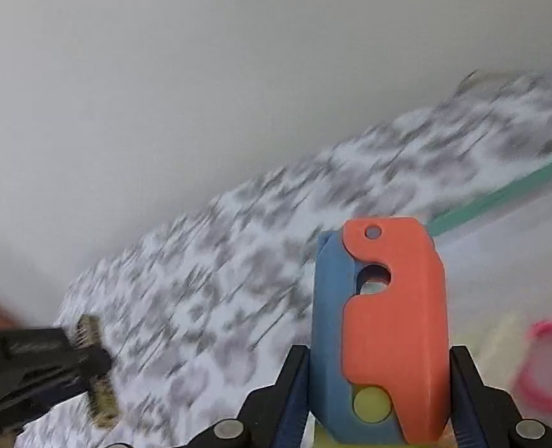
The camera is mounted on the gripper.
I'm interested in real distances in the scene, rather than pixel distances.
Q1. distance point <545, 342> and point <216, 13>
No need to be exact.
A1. 53cm.

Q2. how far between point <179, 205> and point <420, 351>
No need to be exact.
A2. 67cm.

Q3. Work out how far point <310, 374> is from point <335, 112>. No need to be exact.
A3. 48cm.

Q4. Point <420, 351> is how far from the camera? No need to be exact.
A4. 10cm.

